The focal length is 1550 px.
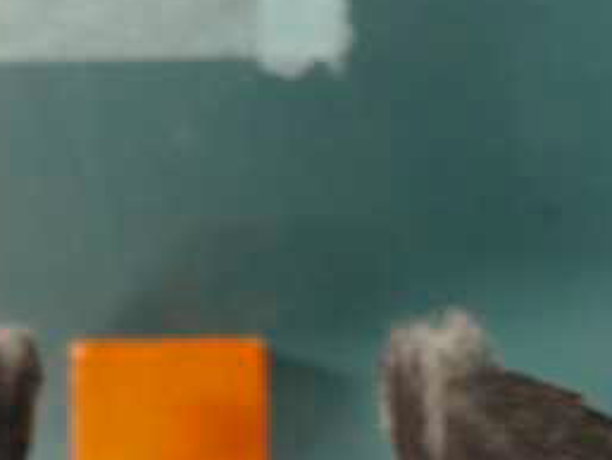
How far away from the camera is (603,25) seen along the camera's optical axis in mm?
236

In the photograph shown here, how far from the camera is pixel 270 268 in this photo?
22.8 cm

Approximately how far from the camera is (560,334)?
0.230m

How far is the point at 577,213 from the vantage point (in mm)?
232

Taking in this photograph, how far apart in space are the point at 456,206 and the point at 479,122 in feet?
0.043

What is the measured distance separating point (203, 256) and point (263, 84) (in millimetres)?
27

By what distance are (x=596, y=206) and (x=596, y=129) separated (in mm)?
11

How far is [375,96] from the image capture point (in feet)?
0.763

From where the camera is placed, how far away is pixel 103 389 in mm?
200

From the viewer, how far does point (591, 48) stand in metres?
0.236

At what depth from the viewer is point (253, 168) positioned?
9.04 inches

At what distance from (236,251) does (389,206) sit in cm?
2.4

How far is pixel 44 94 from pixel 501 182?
0.069 m

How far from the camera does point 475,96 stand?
0.233 metres

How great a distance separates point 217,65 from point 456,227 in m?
0.043

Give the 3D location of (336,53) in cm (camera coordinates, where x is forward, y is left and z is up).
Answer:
(23.3, -0.5, 2.6)

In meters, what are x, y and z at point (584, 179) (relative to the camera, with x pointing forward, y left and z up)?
(0.233, -0.041, 0.007)

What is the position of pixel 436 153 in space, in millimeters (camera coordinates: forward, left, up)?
(232, -19, 11)
